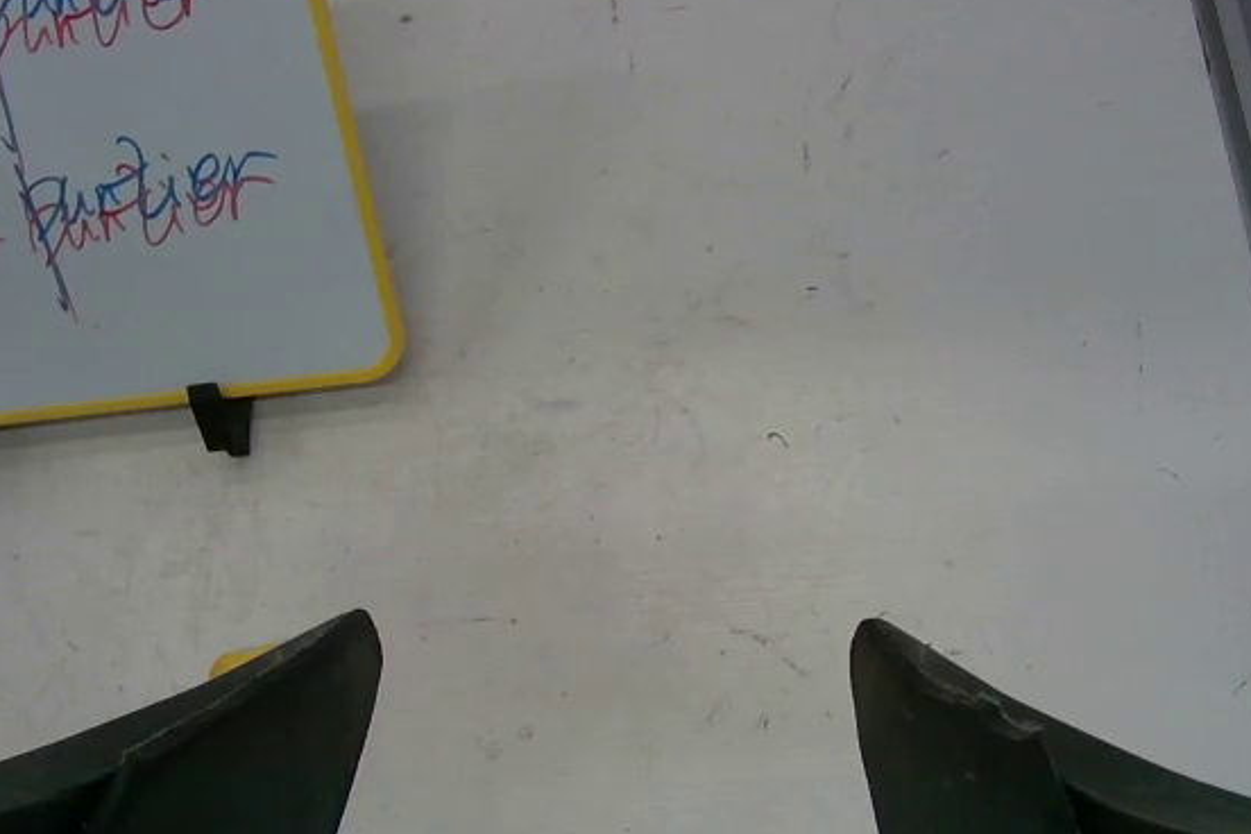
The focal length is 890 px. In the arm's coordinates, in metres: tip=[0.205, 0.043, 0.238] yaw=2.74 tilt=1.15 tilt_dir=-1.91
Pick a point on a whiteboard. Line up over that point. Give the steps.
Whiteboard: at (152, 223)
Going straight down, the gripper lands at: (705, 722)
Error right in the picture ≈ -0.226 m
Error up in the picture ≈ 0.200 m
Picture right, in the arm's axes = (cos(yaw), sin(yaw)) = (cos(2.74), sin(2.74)) = (-0.920, 0.391)
Picture up, in the arm's axes = (-sin(yaw), cos(yaw)) = (-0.391, -0.920)
Move = error right * picture right + error up * picture up = -0.226 * (-0.920, 0.391) + 0.200 * (-0.391, -0.920) = (0.130, -0.272) m
New position = tip + move = (0.205, 0.043) + (0.130, -0.272) = (0.335, -0.229) m
Distance to move = sqrt(0.130^2 + (-0.272)^2) = 0.301 m
Lined up already (within 0.02 m)? 0.301 >= 0.02, so no
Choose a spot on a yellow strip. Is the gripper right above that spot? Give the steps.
Yellow strip: at (384, 368)
Going straight down, the gripper lands at: (705, 722)
Error right in the picture ≈ -0.140 m
Error up in the picture ≈ 0.153 m
Picture right, in the arm's axes = (cos(yaw), sin(yaw)) = (cos(2.74), sin(2.74)) = (-0.920, 0.391)
Picture up, in the arm's axes = (-sin(yaw), cos(yaw)) = (-0.391, -0.920)
Move = error right * picture right + error up * picture up = -0.140 * (-0.920, 0.391) + 0.153 * (-0.391, -0.920) = (0.069, -0.196) m
New position = tip + move = (0.205, 0.043) + (0.069, -0.196) = (0.274, -0.153) m
Distance to move = sqrt(0.069^2 + (-0.196)^2) = 0.208 m
Lined up (within 0.02 m)? 0.208 >= 0.02, so no
